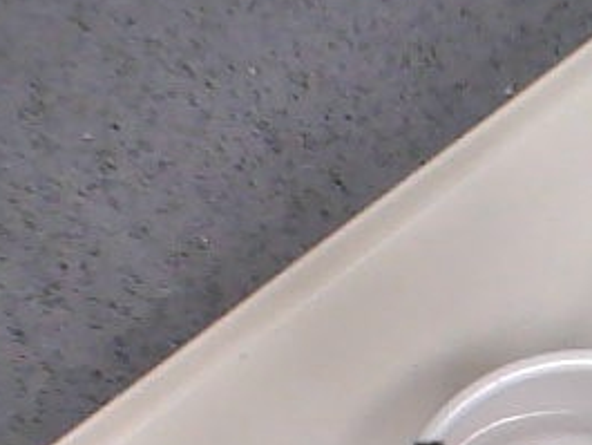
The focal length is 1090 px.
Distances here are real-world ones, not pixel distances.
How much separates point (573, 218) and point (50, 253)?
0.176m

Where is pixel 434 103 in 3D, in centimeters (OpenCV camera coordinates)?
(4.7, -4.0, 37.4)

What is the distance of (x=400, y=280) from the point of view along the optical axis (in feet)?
1.158

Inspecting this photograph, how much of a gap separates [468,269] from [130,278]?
113 millimetres

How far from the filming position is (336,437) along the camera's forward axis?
340 mm

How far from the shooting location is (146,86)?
0.395m

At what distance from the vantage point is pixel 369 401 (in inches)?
13.47

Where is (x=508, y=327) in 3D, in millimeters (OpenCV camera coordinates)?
(67, 33, 343)

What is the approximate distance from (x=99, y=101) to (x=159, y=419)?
0.118m

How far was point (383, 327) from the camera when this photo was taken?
1.145 ft

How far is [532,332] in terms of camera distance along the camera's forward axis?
342 millimetres

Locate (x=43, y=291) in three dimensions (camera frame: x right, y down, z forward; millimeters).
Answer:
(-86, 24, 374)

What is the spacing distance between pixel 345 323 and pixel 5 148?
14.0cm

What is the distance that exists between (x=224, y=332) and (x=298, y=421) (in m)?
0.037

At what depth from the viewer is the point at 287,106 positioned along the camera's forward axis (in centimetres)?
38.3

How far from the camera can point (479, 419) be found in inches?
10.40

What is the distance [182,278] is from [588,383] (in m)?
0.150

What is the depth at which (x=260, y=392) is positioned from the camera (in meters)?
0.348
